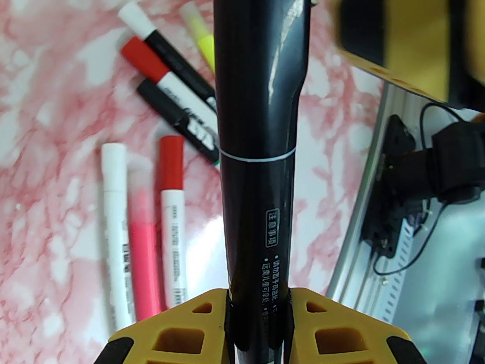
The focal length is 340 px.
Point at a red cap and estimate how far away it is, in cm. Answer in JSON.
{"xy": [172, 145], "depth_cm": 22.8}
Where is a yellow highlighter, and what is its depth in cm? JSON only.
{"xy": [192, 17], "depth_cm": 27.1}
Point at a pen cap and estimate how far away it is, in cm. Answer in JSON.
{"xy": [112, 152], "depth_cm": 20.1}
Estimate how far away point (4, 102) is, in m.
0.170
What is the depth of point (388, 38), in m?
0.100
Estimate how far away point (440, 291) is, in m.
0.453
